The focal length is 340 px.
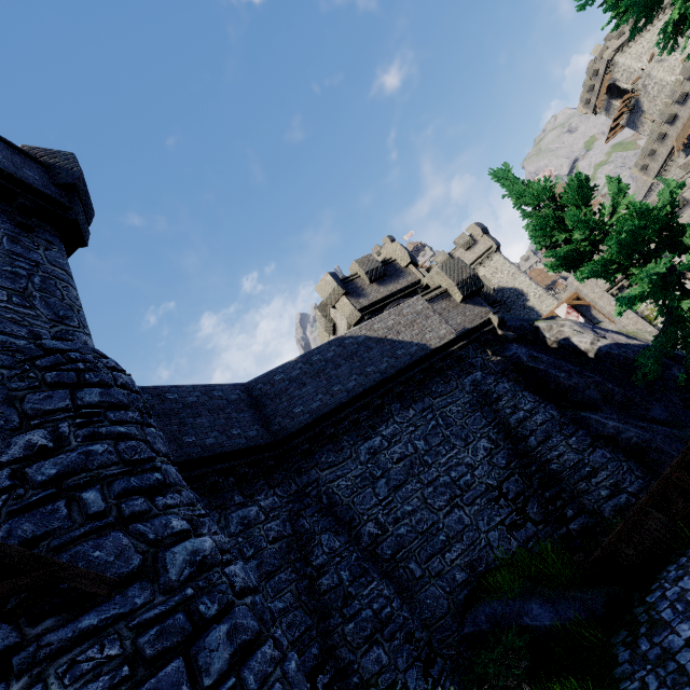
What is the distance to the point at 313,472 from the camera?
452 inches

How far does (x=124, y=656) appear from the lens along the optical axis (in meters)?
3.31

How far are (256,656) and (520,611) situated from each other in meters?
7.60

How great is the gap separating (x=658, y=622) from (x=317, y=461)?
8.50m

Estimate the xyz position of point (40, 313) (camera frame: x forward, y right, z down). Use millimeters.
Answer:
(6520, -5756, -601)

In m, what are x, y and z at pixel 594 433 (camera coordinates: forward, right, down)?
(11.17, 8.08, 2.88)

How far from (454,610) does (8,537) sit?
34.0 feet

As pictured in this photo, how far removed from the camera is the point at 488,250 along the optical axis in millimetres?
38219

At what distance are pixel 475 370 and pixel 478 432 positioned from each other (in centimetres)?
261

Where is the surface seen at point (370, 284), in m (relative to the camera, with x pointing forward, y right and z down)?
(21.17, 1.55, -3.74)

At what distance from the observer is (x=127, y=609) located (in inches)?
142

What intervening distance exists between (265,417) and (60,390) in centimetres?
699

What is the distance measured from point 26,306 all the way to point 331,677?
10.1 metres

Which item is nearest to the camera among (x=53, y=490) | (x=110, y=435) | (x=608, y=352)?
(x=53, y=490)

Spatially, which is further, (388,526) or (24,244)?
(388,526)

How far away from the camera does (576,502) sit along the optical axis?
35.2 feet

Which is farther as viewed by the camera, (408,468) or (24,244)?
(408,468)

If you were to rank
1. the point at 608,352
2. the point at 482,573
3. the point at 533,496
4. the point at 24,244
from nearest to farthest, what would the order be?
the point at 24,244 → the point at 482,573 → the point at 533,496 → the point at 608,352

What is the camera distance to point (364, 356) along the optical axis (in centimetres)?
1343

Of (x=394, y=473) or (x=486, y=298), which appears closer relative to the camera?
(x=394, y=473)

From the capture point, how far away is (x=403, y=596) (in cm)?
974

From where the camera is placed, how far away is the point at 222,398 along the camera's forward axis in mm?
11320

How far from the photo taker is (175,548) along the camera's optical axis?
439 centimetres
